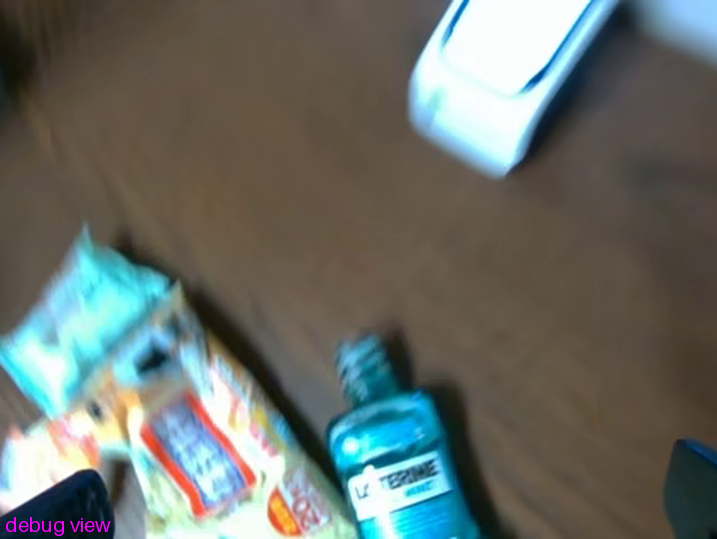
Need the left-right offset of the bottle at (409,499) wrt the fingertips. right by 0.022 m
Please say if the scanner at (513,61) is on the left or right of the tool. right
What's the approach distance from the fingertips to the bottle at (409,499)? around 0.177 m
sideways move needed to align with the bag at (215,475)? left by 0.100 m
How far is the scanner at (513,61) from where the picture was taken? around 0.338 m
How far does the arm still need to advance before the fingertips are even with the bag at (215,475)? around 0.200 m
